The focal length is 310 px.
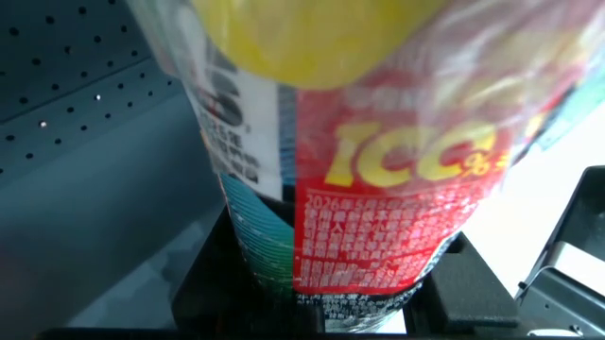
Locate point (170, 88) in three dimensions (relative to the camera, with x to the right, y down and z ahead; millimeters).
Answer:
(-150, -98, 353)

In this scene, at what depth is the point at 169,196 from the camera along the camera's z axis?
27.9 centimetres

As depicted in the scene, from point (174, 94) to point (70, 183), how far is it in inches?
5.67

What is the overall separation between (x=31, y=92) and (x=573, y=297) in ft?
1.907

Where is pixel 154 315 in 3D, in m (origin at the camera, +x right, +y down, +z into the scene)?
(-0.107, 0.104, 0.224)

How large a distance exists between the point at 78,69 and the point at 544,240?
22.79 inches

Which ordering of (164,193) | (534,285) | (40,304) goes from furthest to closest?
1. (534,285)
2. (164,193)
3. (40,304)

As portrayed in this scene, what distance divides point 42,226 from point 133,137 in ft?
0.358

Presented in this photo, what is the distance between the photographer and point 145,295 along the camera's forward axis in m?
0.230

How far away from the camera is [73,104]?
28.3 centimetres

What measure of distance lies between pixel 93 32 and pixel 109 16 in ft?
0.064

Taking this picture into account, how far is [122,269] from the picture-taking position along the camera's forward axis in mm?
239

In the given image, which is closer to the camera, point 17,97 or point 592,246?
point 17,97

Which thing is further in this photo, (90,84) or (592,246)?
(592,246)

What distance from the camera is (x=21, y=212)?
0.827ft

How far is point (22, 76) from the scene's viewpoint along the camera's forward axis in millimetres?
245

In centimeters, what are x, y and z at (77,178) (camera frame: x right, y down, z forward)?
(-20.3, 0.4, 27.8)

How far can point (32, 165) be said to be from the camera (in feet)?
0.905

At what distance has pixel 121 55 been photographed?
29.3 centimetres

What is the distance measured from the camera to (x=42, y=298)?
0.220 m

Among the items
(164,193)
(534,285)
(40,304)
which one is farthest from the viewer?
(534,285)

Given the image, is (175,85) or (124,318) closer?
(124,318)

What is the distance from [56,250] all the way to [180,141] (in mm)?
138
